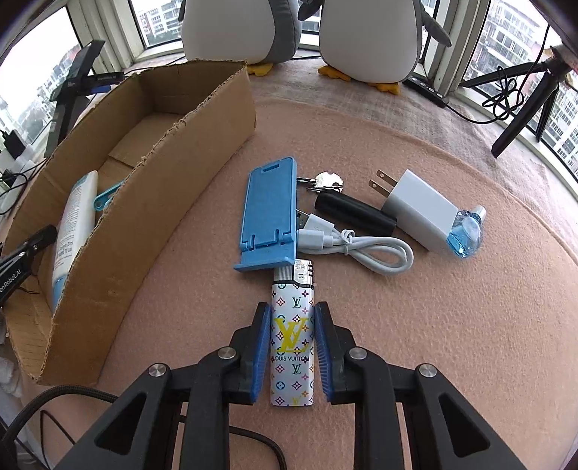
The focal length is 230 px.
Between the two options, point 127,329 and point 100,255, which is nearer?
point 100,255

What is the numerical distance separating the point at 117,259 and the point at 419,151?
0.241 meters

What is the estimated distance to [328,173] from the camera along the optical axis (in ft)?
0.541

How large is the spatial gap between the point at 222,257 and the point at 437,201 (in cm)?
14.3

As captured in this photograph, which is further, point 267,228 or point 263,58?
point 263,58

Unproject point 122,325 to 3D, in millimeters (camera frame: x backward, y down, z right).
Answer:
(-120, 60, -116)

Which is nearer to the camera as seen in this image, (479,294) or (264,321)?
(264,321)

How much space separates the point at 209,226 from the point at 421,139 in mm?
209

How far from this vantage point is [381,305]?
0.123 metres

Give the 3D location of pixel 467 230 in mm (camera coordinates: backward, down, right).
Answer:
(-124, -5, 122)

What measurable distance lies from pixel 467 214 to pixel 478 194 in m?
0.054

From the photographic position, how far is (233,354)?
74 mm

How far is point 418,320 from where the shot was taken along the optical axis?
11.7 cm

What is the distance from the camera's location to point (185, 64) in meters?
0.150

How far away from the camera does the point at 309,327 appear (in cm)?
10.9

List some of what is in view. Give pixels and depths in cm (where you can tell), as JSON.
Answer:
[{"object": "pink felt cover", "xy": [459, 327], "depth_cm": 11.2}, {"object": "glossy patterned lighter", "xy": [293, 338], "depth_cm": 10.5}, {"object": "boxy white charger", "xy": [418, 211], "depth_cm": 12.4}, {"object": "blue plastic phone stand", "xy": [268, 211], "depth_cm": 13.8}, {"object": "coiled white cable", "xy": [366, 248]}]

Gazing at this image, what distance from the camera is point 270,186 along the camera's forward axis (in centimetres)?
14.6

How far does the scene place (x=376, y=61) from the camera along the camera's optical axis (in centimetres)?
19.1
